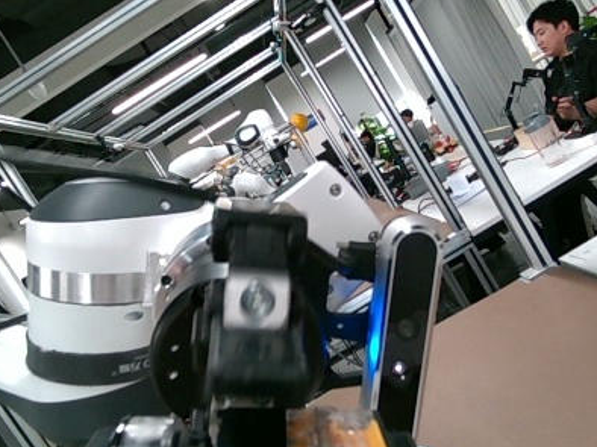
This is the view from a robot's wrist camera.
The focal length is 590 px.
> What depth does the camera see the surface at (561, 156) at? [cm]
That's 217.9 centimetres.
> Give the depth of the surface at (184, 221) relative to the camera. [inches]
Depth: 11.2 inches.
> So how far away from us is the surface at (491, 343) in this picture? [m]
Looks like 1.088 metres.
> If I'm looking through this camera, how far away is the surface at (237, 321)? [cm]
That's 14.2 centimetres.
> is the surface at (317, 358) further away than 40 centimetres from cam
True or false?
false
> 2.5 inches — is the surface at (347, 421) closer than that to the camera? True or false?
false
